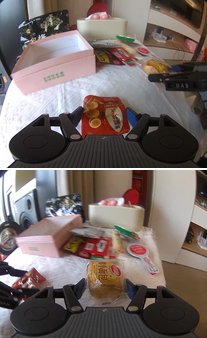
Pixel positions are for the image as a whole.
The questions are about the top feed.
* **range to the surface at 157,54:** 128.4cm.
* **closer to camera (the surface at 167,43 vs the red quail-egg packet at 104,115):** The red quail-egg packet at 104,115.
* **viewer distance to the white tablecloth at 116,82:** 22.0cm.
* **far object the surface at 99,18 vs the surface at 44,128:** The surface at 99,18.
